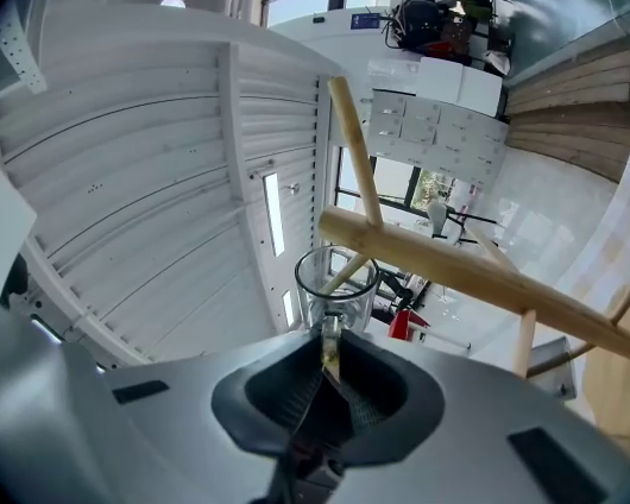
<question>In this photo, does the spot at pixel (396,293) lie less than 8 m from the point the shot was taken from?</question>
<answer>yep</answer>
<question>Tell me which of the wooden mug tree at (476,275) and the spot at pixel (178,188) sits nearer to the lens. Reply in plain English.</question>
<answer>The wooden mug tree at (476,275).</answer>
<question>Camera distance of the spot at pixel (213,153) (metres)? Reply in plain English.</question>
<answer>1.58 m from the camera.</answer>
